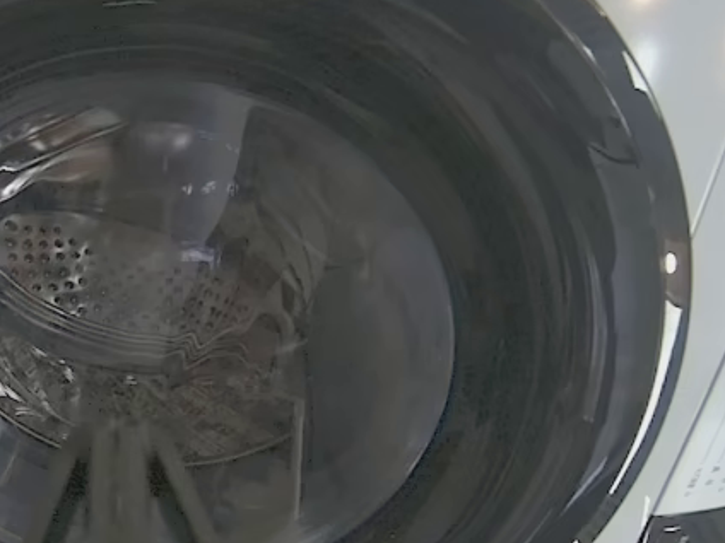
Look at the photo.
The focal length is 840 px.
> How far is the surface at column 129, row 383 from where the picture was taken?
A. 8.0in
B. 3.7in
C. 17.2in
C
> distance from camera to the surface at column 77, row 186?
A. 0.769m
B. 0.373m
B
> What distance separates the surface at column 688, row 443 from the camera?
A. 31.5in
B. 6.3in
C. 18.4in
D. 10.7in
C
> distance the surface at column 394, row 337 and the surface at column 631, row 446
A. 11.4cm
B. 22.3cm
A
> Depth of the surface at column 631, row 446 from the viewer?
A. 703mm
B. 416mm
B
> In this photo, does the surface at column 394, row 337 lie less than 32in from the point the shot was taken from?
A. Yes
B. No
A
